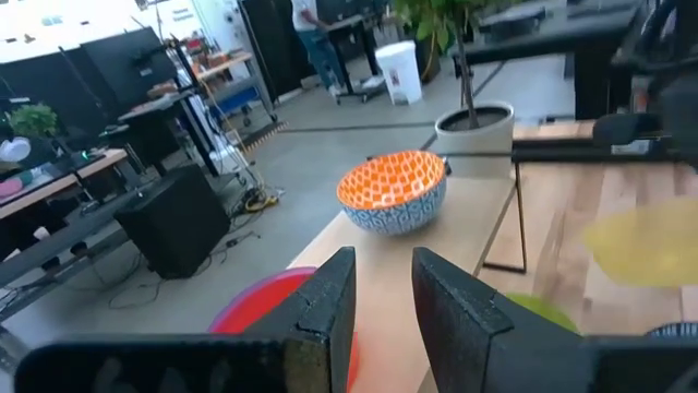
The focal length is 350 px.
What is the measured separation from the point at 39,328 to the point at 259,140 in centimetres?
282.7

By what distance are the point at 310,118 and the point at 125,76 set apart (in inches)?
94.87

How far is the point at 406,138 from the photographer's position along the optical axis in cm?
322.0

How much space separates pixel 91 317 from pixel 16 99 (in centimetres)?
152.8

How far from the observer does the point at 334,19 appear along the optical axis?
4.945m

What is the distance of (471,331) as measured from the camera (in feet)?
0.213

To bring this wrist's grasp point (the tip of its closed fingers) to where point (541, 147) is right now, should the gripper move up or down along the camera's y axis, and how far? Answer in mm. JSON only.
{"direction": "up", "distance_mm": 125}

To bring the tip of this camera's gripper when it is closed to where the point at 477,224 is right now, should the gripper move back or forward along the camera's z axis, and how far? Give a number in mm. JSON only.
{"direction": "forward", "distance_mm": 257}

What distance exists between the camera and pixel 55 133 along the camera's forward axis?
2.258 metres

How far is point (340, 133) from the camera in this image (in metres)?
3.810

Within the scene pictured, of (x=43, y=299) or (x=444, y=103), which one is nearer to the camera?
(x=43, y=299)

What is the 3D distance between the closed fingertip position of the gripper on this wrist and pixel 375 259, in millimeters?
268

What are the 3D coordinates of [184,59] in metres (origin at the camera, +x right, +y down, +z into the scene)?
(-1.384, -1.160, 2.902)

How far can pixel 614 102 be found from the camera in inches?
35.92

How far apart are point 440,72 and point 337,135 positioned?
1.713 meters

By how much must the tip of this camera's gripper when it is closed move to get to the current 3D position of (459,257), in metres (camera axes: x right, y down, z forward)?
(0.091, 0.035, 0.224)

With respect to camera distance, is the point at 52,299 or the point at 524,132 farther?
the point at 52,299

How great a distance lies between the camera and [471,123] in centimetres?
63.1

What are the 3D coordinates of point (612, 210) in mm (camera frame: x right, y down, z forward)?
(395, 16, 530)

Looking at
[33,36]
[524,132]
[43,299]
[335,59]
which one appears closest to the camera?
[524,132]

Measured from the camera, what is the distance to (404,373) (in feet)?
0.876

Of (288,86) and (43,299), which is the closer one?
(43,299)

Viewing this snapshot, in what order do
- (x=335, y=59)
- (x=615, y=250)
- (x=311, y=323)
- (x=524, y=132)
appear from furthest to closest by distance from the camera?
(x=335, y=59), (x=524, y=132), (x=615, y=250), (x=311, y=323)

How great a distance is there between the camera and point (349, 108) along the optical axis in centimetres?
452.4

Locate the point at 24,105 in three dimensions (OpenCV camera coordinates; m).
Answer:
(-2.142, -0.617, 2.288)

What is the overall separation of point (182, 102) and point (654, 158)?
11.198 ft

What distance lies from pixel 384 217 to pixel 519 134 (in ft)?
1.970
